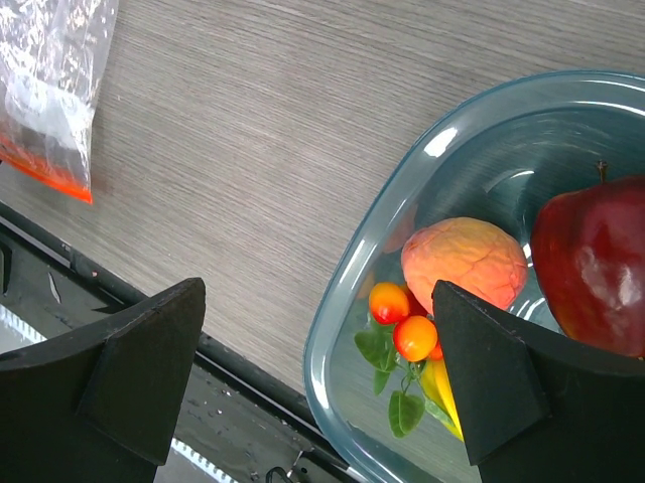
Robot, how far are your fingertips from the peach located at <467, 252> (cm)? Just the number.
9.6

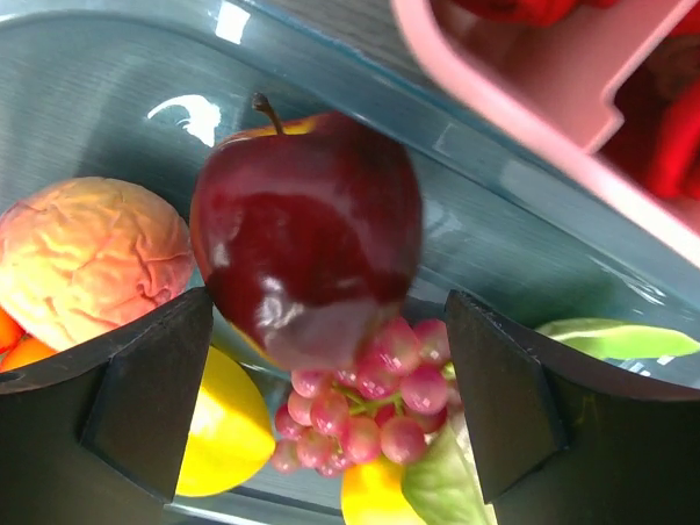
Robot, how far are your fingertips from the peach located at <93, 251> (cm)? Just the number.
7.5

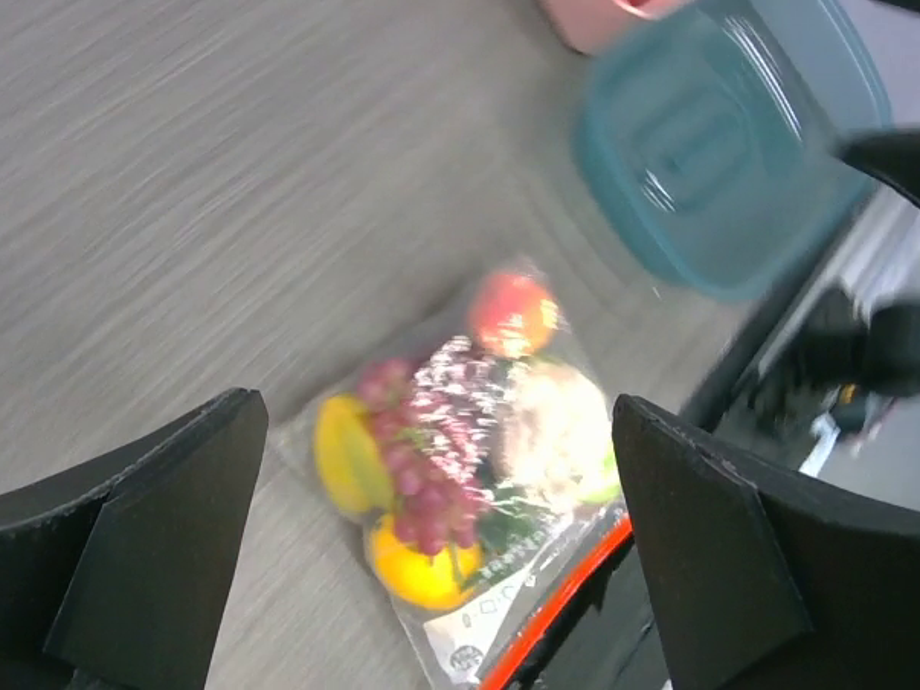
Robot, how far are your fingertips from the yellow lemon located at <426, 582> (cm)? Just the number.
27.9

